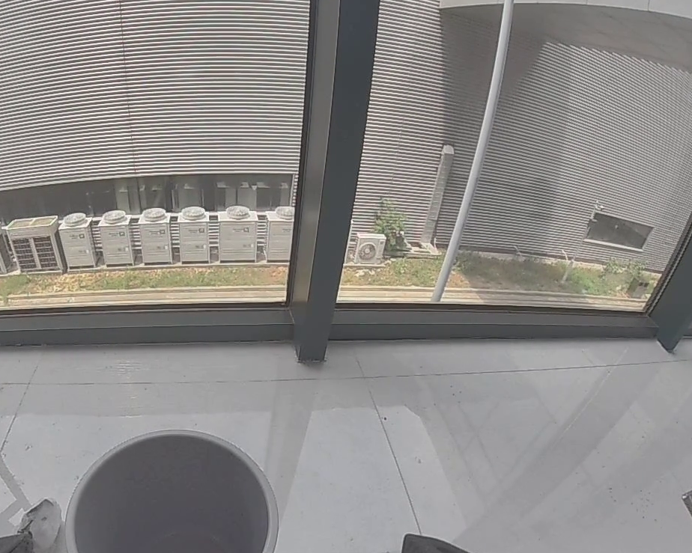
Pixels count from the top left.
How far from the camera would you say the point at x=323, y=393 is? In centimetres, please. 80.8 cm or so.
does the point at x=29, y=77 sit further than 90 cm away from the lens Nope
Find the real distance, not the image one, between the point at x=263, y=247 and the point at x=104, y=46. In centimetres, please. Just about 53.1 cm.
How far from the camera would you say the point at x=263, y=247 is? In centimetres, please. 88.3 cm or so.
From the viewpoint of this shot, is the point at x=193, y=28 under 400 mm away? Nope
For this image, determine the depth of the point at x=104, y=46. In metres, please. Roughly 0.588 m from the viewpoint.
